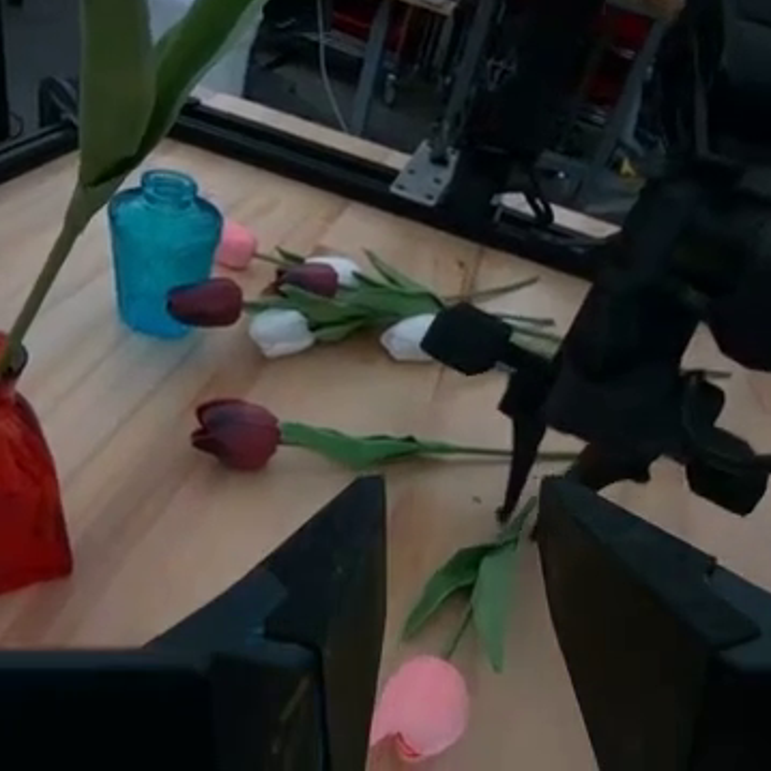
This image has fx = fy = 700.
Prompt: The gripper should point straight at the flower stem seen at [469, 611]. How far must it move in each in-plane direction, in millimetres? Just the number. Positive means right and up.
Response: (23, -175)

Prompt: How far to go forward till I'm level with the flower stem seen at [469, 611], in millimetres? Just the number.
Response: 204

